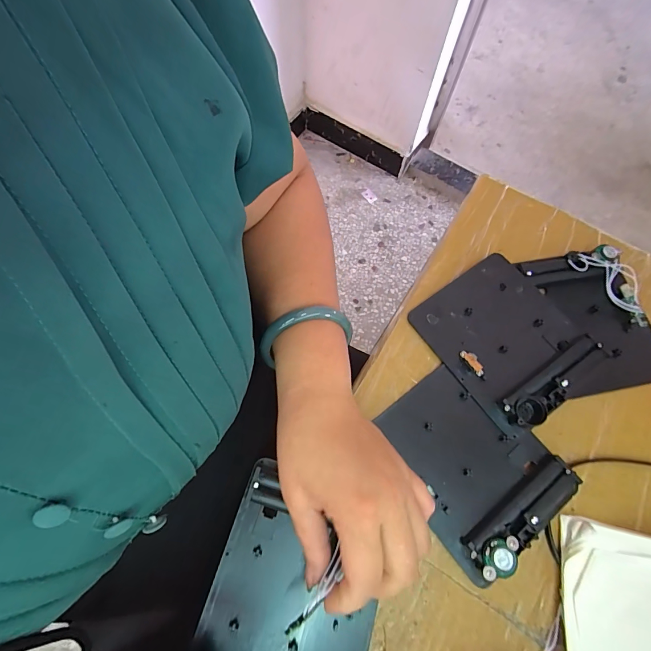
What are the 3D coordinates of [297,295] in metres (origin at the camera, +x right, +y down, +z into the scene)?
(-0.020, -0.022, 0.260)

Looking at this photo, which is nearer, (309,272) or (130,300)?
(130,300)

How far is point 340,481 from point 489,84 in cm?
183.1

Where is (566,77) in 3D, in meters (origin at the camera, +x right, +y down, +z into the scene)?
(0.969, -0.997, 1.413)

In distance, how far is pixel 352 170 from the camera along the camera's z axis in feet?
4.505

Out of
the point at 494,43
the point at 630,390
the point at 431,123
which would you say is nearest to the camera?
the point at 630,390

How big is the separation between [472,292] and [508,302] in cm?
3.2

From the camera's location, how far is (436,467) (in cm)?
27.4

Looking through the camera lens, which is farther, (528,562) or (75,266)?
(528,562)

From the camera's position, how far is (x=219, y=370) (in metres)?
0.179

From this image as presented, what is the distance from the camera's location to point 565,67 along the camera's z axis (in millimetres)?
1429

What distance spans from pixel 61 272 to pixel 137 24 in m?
0.097

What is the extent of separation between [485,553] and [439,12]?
3.612 ft

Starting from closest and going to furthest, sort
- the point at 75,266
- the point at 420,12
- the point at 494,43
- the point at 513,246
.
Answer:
the point at 75,266 < the point at 513,246 < the point at 420,12 < the point at 494,43

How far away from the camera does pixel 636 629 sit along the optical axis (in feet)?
0.745

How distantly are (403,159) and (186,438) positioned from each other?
1303 millimetres

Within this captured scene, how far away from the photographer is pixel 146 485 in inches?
6.81

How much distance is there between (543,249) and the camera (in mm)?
355

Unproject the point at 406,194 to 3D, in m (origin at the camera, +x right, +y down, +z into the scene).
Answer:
(0.304, -0.489, 1.316)

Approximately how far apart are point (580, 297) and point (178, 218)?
34.8cm

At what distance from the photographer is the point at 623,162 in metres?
1.342

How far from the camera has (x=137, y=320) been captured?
5.88 inches

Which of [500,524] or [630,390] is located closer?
[500,524]
